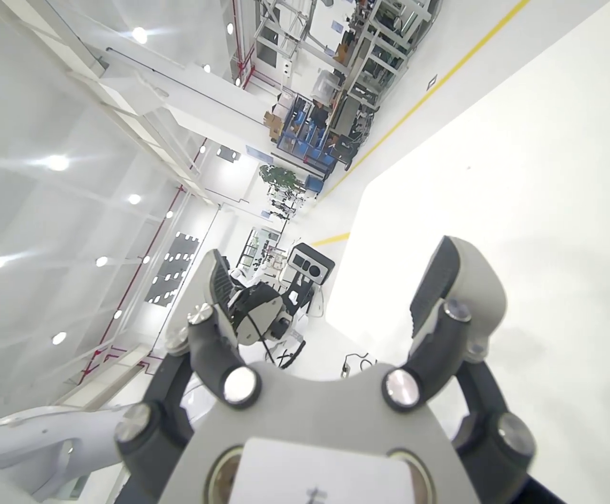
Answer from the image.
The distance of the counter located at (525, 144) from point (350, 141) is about 4.08 metres.
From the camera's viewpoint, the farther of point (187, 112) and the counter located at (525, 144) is point (187, 112).
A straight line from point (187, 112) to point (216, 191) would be 3.33 metres long.
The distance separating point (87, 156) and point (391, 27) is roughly 7.11 metres.
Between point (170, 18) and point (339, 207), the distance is 6.81 metres.
